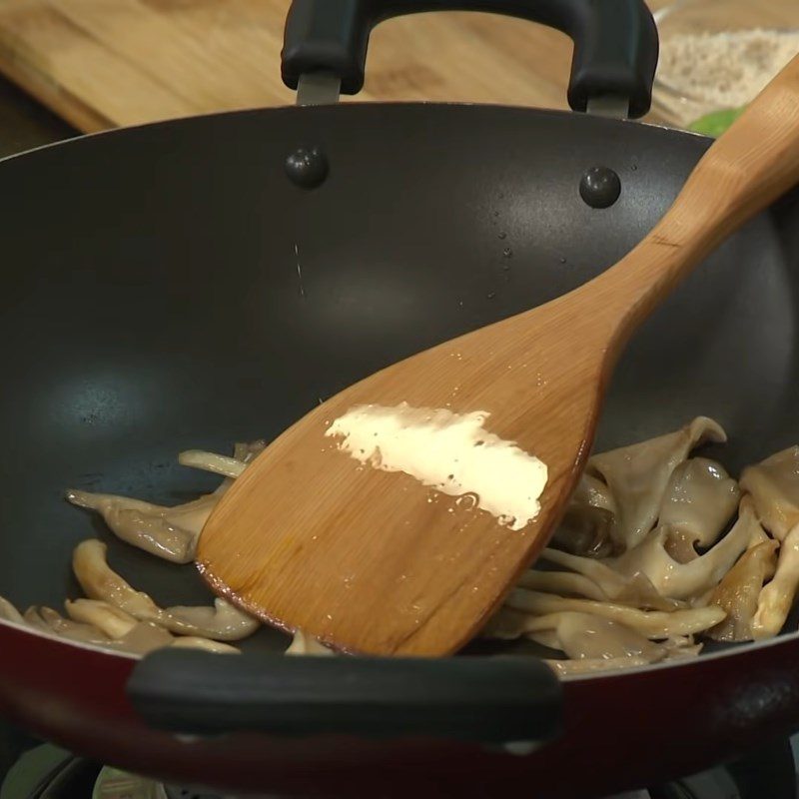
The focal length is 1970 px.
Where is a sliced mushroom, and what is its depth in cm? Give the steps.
Pixel: (615, 612)
Edges: (505, 602), (717, 622)
Span in the image = √((717 − 505)² + (622 − 602)²) = 213 px
Physical span ≈ 5.9 cm
Distance from the camera = focal length × physical span / span in the image = 1970 × 5.9 / 213 = 54.6 cm
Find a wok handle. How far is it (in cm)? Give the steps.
Pixel: (350, 697)
Edges: (128, 688), (559, 703)
Span in the image = √((559 − 128)² + (703 − 688)²) = 431 px
Physical span ≈ 8.9 cm
Distance from the camera = focal length × physical span / span in the image = 1970 × 8.9 / 431 = 40.7 cm
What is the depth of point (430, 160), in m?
0.656
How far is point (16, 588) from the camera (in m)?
0.577
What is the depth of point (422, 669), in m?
0.407
